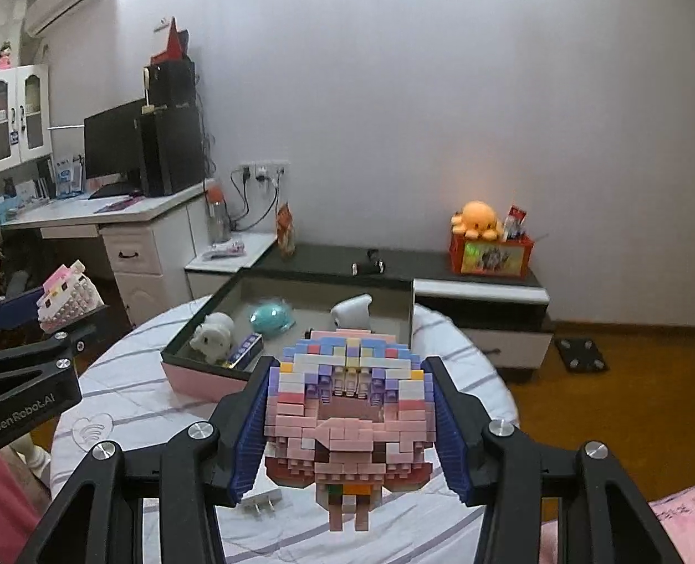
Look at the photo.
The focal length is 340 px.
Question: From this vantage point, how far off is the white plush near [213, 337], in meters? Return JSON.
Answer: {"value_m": 0.399}

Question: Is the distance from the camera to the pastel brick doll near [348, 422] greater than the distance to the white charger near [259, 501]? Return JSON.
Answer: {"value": false}

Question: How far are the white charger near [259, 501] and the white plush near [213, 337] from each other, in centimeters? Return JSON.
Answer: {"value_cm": 21.5}

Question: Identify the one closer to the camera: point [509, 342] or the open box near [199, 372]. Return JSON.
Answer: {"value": "open box near [199, 372]"}

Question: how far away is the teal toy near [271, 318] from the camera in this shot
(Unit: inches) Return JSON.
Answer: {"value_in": 18.3}

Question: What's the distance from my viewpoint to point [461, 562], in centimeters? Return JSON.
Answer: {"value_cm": 19.3}

